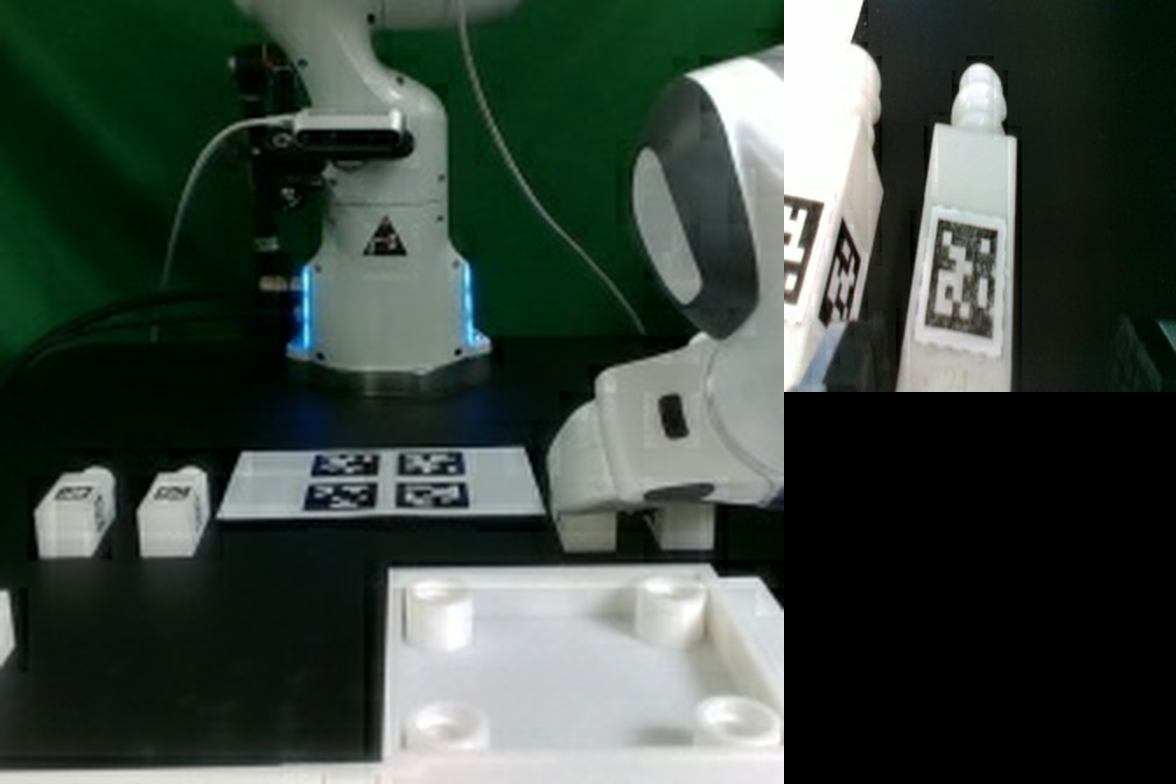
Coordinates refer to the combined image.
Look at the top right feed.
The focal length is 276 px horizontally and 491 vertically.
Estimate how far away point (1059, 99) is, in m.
0.148
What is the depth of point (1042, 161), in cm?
13.4
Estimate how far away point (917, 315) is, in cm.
7.8
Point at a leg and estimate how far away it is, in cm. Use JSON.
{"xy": [973, 211], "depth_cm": 9.0}
